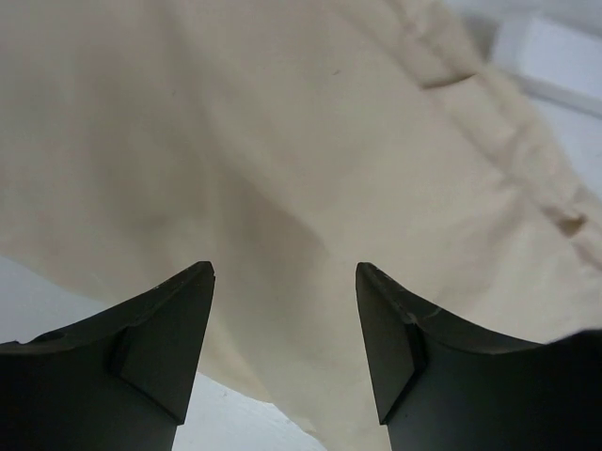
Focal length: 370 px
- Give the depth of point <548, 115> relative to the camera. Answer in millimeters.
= 228
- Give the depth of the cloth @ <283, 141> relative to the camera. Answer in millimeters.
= 209
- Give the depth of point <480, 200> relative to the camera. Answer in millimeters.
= 232
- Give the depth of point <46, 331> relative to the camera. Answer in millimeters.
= 215
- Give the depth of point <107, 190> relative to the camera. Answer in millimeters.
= 204
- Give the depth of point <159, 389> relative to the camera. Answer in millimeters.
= 95
